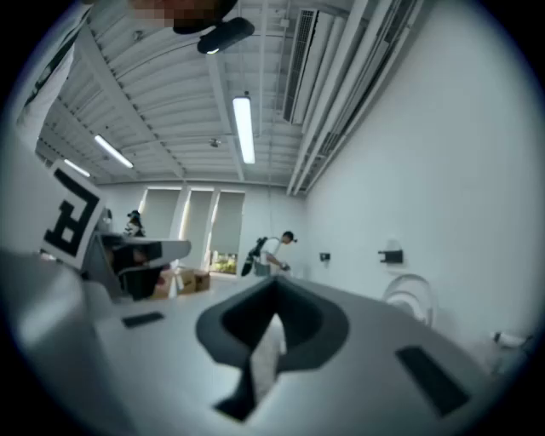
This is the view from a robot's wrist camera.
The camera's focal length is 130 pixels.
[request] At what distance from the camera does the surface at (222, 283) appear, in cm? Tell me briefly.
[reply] The distance between the lens and the surface at (222, 283) is 250.9 centimetres.
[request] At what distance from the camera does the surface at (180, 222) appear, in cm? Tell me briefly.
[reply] The distance between the lens and the surface at (180, 222) is 278.7 centimetres.
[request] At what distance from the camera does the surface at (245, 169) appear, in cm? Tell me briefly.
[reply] The distance between the lens and the surface at (245, 169) is 289.5 centimetres.
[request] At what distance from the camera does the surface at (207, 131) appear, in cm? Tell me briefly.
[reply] The distance between the lens and the surface at (207, 131) is 177.7 centimetres.
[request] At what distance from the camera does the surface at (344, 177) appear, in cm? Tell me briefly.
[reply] The distance between the lens and the surface at (344, 177) is 154.5 centimetres.
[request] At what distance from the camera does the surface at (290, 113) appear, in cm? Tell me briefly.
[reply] The distance between the lens and the surface at (290, 113) is 131.3 centimetres.
